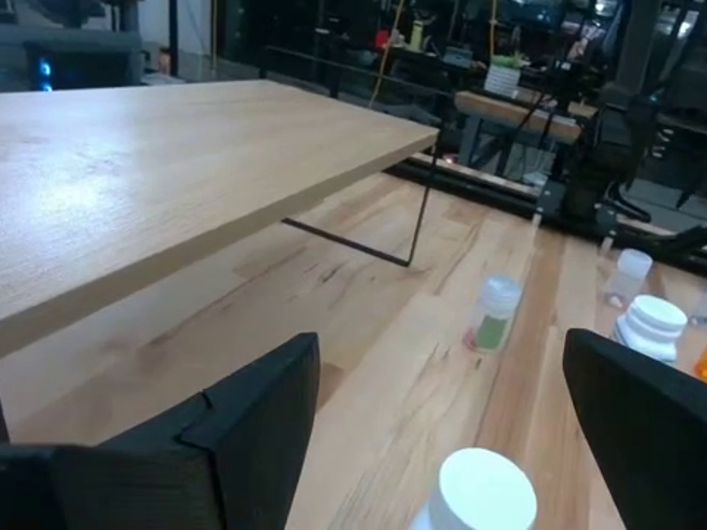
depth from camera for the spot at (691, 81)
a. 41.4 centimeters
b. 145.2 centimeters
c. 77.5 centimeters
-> a
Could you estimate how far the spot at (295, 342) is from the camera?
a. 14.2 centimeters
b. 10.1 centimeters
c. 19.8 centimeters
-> b
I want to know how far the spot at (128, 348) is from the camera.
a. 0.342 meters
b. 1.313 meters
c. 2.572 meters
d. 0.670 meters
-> a
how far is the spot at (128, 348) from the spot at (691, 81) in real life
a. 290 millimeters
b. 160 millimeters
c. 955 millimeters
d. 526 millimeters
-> d
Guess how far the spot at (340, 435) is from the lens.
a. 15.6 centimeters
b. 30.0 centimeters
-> b
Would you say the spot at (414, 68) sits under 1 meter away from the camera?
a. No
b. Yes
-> a
